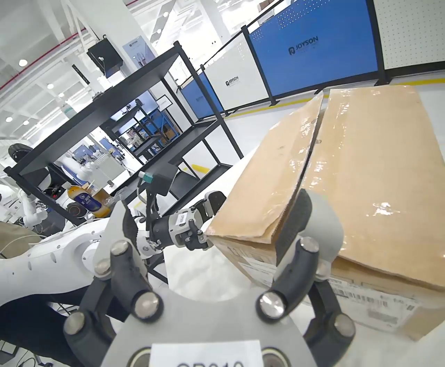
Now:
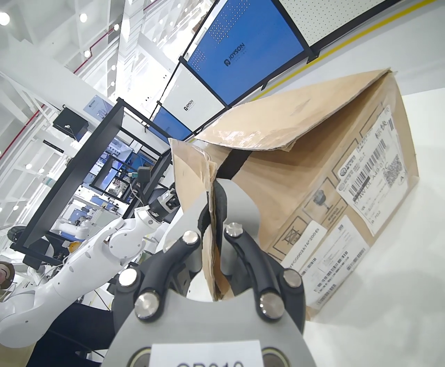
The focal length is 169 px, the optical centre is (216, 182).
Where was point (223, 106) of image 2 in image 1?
[267, 95]
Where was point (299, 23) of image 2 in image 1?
[385, 41]
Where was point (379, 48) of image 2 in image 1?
out of view
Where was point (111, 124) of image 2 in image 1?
[154, 72]
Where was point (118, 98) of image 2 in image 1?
[176, 43]
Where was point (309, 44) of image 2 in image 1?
[385, 67]
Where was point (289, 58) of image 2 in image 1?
[358, 73]
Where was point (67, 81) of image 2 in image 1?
[118, 12]
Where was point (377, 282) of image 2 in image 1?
out of view
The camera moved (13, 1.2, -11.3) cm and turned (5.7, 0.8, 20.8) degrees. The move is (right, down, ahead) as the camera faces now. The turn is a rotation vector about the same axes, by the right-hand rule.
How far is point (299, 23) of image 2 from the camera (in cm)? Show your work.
Match in image 1: (385, 41)
Lens distortion: too large to triangulate
Estimated depth ≈ 162.2 cm
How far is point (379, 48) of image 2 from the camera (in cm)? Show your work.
Match in image 1: out of view, so can't triangulate
Estimated depth ≈ 114.0 cm
